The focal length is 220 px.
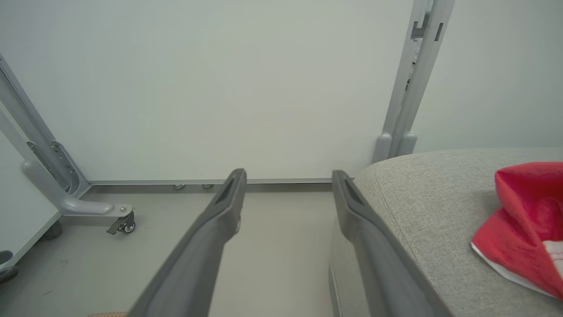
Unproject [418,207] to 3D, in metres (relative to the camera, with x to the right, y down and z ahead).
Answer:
(0.159, 0.057, 0.246)

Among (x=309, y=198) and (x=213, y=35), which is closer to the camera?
(x=213, y=35)

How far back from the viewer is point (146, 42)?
46.6 cm

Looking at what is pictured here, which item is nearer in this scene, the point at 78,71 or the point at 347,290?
the point at 347,290

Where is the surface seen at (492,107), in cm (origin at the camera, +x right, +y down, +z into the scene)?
(54.1, -12.9, 53.0)

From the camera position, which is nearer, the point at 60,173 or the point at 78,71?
the point at 78,71

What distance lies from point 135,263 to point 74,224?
30.5 cm

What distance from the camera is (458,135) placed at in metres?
0.583

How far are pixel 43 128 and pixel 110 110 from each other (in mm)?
232

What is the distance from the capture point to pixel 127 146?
626mm

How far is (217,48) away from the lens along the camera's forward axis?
0.474 meters

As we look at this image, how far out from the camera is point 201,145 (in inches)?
24.47

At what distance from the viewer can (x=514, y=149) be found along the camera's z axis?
317 mm

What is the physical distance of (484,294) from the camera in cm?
16.5

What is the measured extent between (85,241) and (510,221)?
912 millimetres

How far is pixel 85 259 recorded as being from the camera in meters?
0.566

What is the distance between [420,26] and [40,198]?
1.018 metres

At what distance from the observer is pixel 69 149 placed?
0.635 metres

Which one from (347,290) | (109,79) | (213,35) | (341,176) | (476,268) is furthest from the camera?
(109,79)

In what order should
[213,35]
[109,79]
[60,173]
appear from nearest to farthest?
[213,35] < [109,79] < [60,173]

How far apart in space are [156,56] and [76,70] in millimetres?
214

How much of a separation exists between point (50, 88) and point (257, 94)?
0.537 meters

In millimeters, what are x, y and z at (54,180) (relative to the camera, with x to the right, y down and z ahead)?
(-622, 62, 566)
